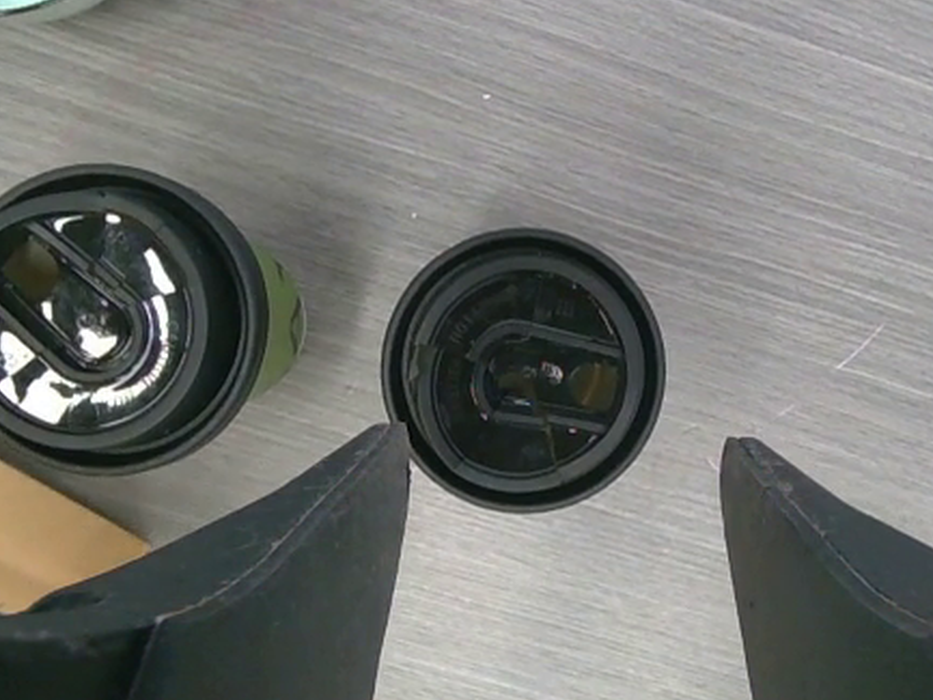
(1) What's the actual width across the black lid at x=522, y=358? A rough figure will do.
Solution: 9 cm
